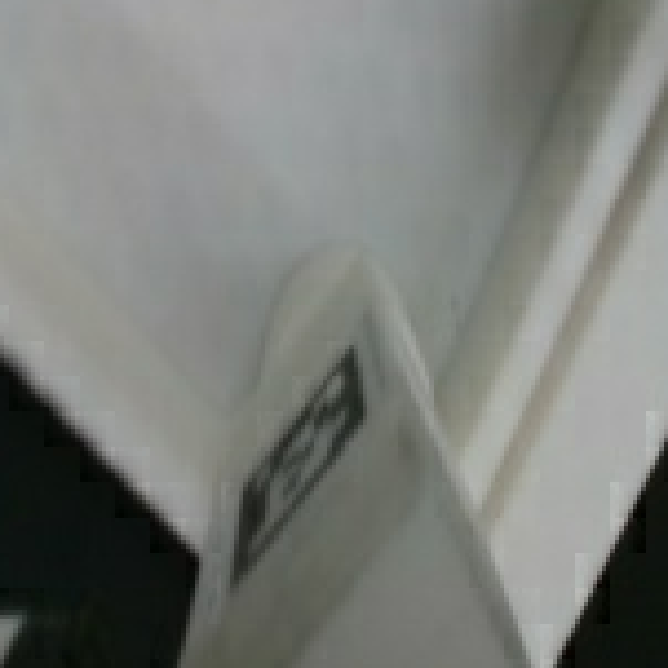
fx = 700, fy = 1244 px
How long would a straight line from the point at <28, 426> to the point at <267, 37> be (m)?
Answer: 0.069
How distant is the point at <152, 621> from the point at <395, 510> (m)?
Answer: 0.110
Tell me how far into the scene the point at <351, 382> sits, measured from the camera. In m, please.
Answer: 0.097
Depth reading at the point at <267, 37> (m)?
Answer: 0.141
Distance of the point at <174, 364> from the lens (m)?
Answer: 0.150
